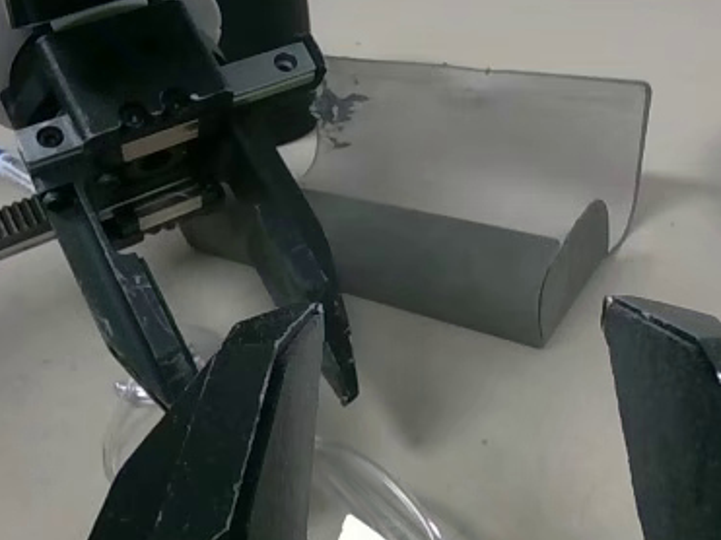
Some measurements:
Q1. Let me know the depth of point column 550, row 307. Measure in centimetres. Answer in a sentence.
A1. The distance from the camera to point column 550, row 307 is 21.6 centimetres.

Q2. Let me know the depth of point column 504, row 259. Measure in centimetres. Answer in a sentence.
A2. The distance from the camera to point column 504, row 259 is 21.5 centimetres.

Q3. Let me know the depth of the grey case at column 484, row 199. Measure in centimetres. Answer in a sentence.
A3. The distance from the camera to the grey case at column 484, row 199 is 29.8 centimetres.

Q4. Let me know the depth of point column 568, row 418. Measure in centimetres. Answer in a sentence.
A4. The distance from the camera to point column 568, row 418 is 20.1 centimetres.

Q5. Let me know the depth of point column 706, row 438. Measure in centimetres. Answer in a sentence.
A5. The distance from the camera to point column 706, row 438 is 7.5 centimetres.

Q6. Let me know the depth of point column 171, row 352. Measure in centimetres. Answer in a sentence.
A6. The distance from the camera to point column 171, row 352 is 16.7 centimetres.

